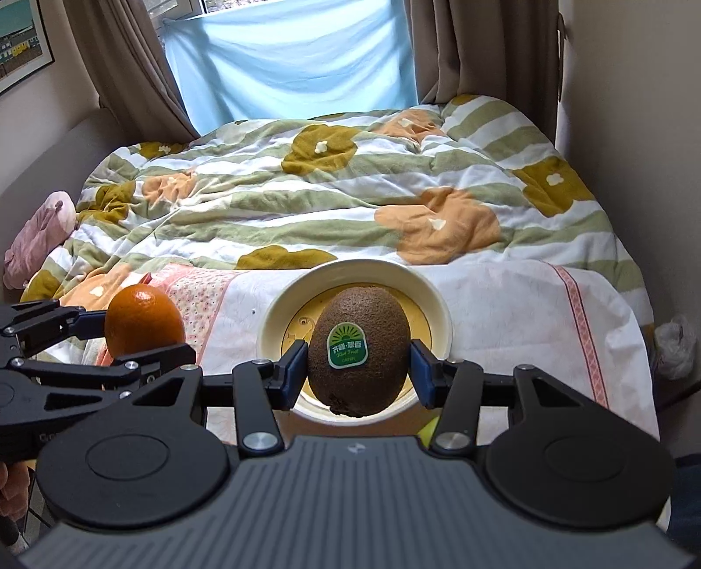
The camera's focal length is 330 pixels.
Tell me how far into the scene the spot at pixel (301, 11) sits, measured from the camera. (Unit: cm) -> 106.9cm.
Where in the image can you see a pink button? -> Not found.
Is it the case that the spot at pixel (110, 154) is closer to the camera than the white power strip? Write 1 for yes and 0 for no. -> Not visible.
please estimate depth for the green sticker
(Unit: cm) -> 12.3cm.
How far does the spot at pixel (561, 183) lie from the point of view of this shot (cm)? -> 70.5cm.
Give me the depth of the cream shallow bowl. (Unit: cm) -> 33.1cm.
